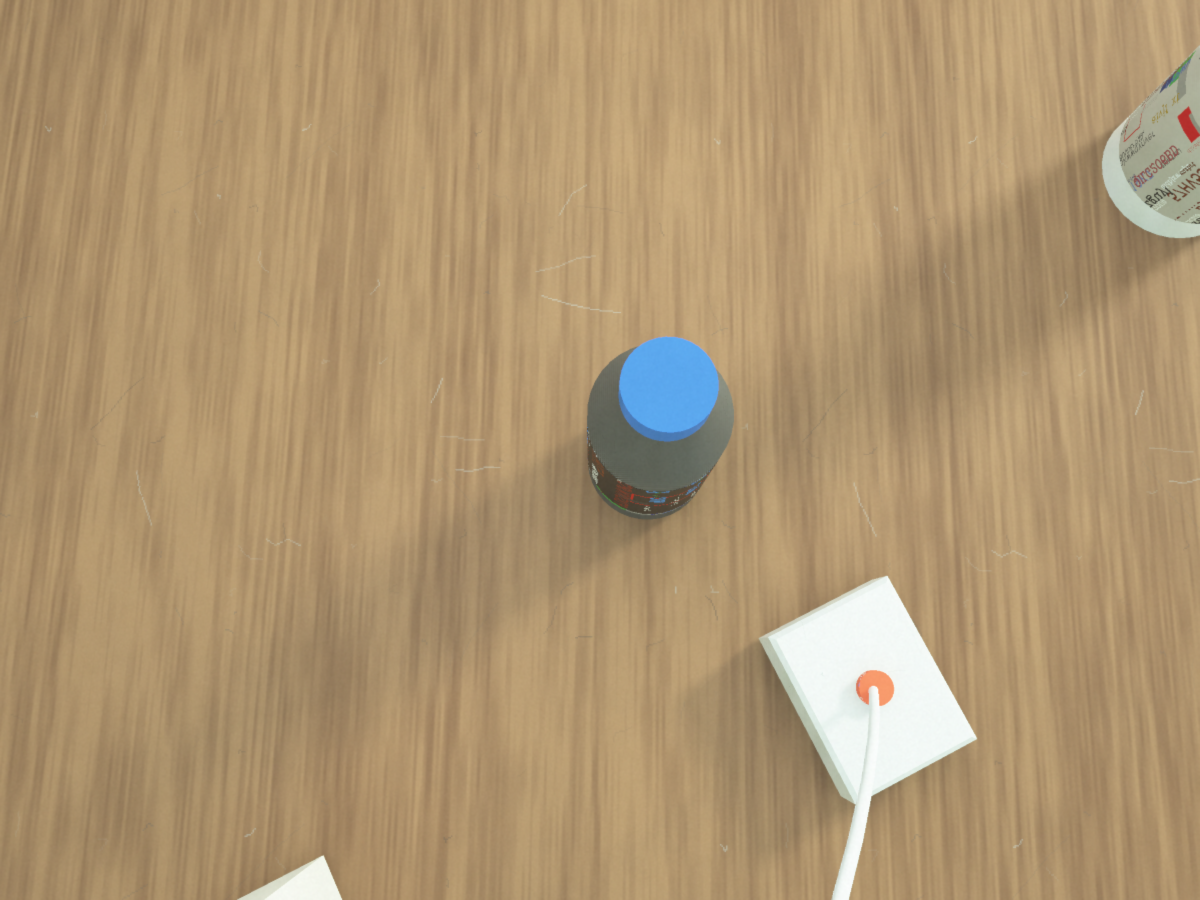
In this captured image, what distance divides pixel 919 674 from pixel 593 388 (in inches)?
6.63

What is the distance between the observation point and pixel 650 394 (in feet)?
0.996

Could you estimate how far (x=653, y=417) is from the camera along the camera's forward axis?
302 mm

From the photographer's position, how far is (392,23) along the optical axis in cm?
46.5

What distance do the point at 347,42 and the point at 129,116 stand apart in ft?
0.340

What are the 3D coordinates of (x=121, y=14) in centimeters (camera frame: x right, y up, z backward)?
(-22.1, 20.2, -46.5)

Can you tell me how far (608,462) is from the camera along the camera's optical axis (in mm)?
337

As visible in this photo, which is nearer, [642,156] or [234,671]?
[234,671]

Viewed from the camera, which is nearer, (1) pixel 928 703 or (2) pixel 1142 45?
(1) pixel 928 703

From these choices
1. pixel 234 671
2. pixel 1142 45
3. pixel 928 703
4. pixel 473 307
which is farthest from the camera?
pixel 1142 45

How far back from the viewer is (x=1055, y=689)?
1.339 feet

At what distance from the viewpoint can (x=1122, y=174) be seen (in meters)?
0.438

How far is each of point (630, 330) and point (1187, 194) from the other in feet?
0.776

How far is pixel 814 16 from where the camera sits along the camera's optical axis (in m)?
0.468

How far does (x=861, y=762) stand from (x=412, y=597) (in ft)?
0.615

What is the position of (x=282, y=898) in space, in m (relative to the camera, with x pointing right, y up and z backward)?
(-0.106, -0.149, -0.334)

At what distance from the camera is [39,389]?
1.408ft

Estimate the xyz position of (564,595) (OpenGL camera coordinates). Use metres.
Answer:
(-0.015, -0.060, -0.414)

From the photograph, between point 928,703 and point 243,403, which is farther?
point 243,403

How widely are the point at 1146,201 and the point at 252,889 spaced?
465mm

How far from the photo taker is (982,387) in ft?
1.421

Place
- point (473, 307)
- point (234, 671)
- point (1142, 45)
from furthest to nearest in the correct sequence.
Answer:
point (1142, 45) > point (473, 307) > point (234, 671)

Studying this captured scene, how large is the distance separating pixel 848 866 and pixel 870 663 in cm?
15.7
